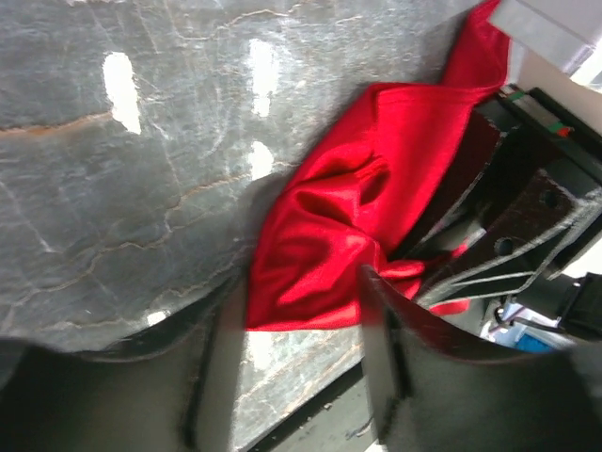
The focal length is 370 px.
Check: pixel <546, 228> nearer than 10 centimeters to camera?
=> No.
